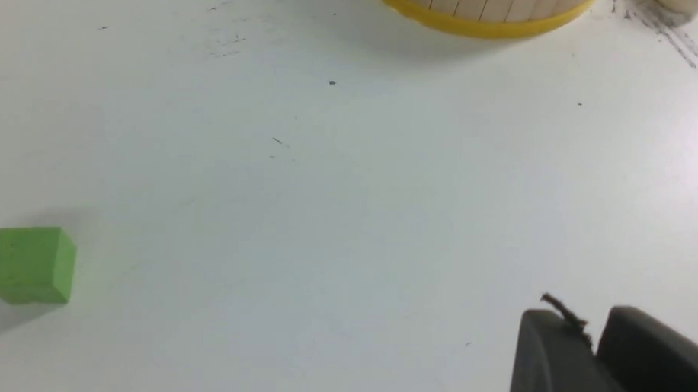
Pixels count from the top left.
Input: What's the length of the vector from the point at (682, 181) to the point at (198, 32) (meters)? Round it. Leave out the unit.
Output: 0.35
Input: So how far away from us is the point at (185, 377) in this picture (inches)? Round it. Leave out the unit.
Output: 15
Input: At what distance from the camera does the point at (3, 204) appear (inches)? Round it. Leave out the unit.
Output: 17
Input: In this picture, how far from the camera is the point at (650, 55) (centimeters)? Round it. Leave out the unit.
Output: 53
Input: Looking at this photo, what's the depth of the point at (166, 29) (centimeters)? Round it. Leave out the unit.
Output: 50
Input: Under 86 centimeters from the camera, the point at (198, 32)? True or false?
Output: True
